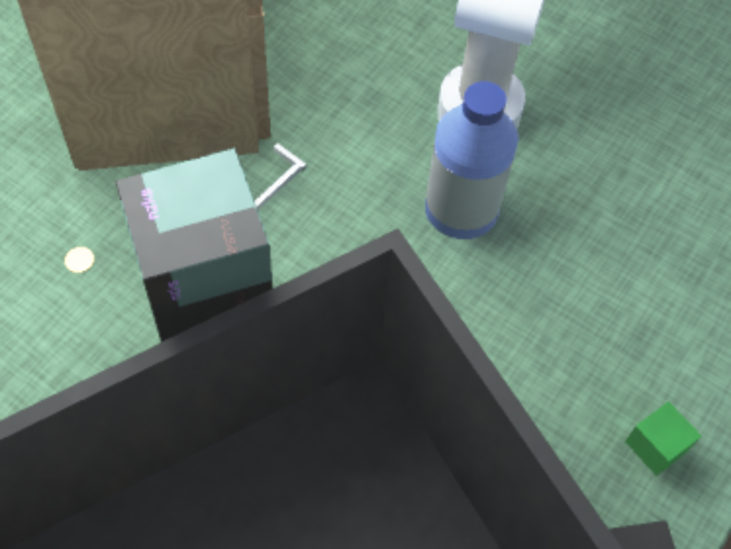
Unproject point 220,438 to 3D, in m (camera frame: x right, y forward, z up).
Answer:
(-0.106, 0.784, -0.120)

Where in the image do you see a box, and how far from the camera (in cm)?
(196, 240), 62.0 cm

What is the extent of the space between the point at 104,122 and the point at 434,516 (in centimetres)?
39.9

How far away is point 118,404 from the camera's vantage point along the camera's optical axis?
2.138ft

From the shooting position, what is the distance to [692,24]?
1004mm

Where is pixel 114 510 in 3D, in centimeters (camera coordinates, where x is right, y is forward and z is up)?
(-17.9, 75.9, -16.9)

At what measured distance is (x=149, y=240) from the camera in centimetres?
61.8

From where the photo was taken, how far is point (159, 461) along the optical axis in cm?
75.9

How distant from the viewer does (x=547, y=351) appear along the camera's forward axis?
83.7 centimetres

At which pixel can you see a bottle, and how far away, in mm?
(471, 163), 793 mm

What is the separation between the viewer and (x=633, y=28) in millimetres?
1000

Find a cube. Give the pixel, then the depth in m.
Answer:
(663, 438), 0.773 m

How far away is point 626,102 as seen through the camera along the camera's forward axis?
3.141 feet

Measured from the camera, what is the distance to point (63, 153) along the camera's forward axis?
35.82 inches
